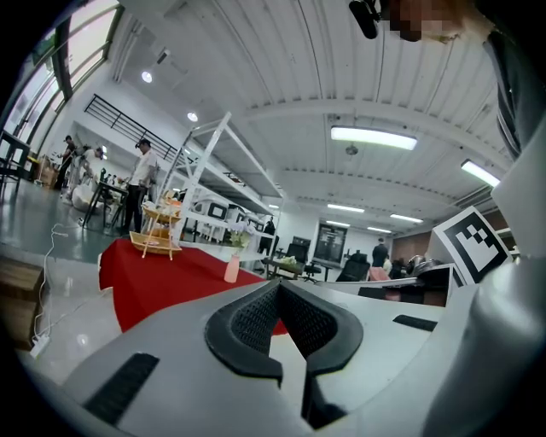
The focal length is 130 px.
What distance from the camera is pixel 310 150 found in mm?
2439

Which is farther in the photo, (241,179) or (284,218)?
(284,218)

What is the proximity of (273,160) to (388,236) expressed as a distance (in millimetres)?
6189

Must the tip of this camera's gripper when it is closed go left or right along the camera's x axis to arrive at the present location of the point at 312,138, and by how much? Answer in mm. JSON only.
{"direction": "right", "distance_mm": 663}

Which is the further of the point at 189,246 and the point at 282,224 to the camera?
the point at 282,224

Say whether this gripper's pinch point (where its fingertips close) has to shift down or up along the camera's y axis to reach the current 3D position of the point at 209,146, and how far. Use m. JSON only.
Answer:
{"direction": "up", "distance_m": 0.632}

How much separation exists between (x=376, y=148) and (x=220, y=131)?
2.43 m

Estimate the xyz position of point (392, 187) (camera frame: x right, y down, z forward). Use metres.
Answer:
(2.793, -0.721, 2.424)

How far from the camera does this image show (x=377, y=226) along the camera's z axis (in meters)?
4.65

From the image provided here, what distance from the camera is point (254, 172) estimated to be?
1.84 meters

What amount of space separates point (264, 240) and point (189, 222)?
2825mm

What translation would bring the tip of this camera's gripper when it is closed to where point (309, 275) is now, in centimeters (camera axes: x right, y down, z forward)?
(84.5, 143.2, 298.4)

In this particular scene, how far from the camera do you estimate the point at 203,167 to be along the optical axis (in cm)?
91.0

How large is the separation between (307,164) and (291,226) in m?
2.80

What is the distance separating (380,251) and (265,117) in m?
4.49

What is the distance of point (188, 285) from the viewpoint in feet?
1.24

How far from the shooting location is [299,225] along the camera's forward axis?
16.719 feet

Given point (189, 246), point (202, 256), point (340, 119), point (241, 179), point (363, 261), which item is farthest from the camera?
point (241, 179)

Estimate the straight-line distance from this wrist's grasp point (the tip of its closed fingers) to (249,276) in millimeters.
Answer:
672

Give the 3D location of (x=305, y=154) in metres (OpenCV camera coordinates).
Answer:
(0.644, -1.371, 2.588)

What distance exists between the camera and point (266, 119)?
1.91 m

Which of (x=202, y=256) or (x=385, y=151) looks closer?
(x=202, y=256)

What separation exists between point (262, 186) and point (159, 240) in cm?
188.4

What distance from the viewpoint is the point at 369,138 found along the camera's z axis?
1.31m

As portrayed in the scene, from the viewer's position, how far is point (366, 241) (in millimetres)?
4874

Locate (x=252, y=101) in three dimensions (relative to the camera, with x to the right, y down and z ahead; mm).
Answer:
(-361, -1825, 1602)

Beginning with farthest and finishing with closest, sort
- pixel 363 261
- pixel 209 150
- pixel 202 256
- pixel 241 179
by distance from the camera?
1. pixel 241 179
2. pixel 363 261
3. pixel 209 150
4. pixel 202 256
